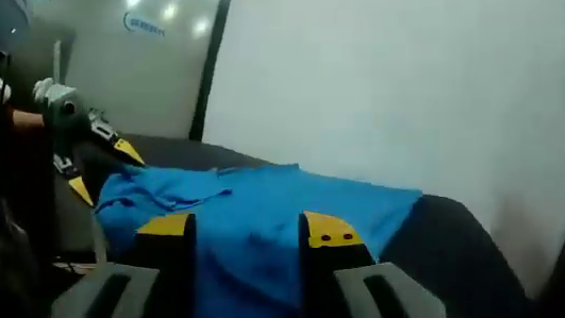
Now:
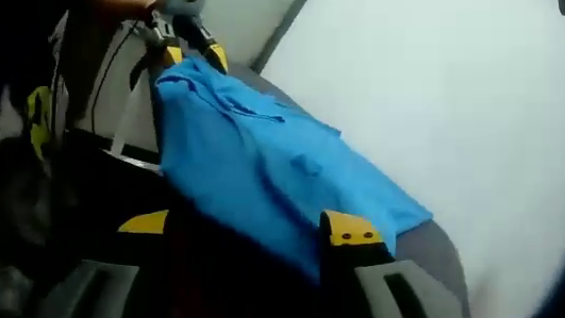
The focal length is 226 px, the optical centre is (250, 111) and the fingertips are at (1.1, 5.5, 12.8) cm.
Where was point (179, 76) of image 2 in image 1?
[111, 198]
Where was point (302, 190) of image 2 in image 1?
[266, 267]
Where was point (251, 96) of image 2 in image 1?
[191, 180]
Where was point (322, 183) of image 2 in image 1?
[287, 245]
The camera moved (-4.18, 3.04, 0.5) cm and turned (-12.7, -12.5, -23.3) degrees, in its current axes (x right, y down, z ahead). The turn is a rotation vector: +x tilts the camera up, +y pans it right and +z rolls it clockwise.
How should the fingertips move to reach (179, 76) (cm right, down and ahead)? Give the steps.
Match in image 1: (111, 198)
Lens distortion: too large to triangulate
Depth: about 26.6 cm
Right of the camera: about -8.8 cm
Down from the camera: about -4.3 cm
Offset = (right, down, depth) - fingertips = (-8.8, -4.3, 26.6) - (1.1, 5.5, 12.8) = (-9.9, -9.8, 13.8) cm
Between the fingers? no
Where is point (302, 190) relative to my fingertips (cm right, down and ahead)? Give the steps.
Match in image 1: (266, 267)
Lens distortion: too large to triangulate
Depth: about 17.0 cm
Right of the camera: about 4.2 cm
Down from the camera: about 6.4 cm
Offset = (right, down, depth) - fingertips = (4.2, 6.4, 17.0) - (1.1, 5.5, 12.8) = (3.1, 0.9, 4.2) cm
Between the fingers? no
